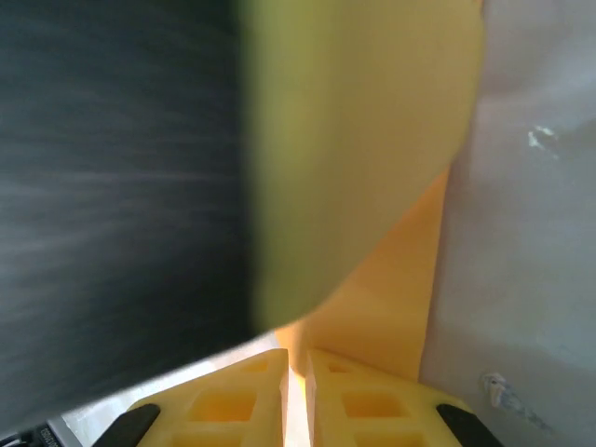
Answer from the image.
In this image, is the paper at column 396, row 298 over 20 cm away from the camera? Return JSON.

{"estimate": false}

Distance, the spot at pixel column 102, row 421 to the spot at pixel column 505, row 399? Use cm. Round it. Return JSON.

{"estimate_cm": 24}

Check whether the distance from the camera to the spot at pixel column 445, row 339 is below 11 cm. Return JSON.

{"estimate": true}

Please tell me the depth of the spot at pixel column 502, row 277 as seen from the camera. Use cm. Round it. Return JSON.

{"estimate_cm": 6}

